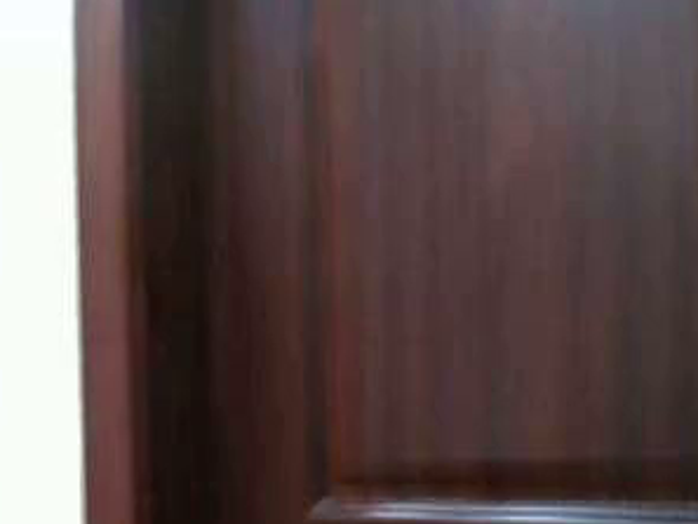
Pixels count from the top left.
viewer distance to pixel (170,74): 0.866 m.
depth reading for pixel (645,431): 0.605 m.
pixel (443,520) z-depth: 0.705 m.
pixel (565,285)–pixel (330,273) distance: 0.253 m.
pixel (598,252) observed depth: 0.641 m.
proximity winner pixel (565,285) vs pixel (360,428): Pixel (565,285).
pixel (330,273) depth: 0.803 m.
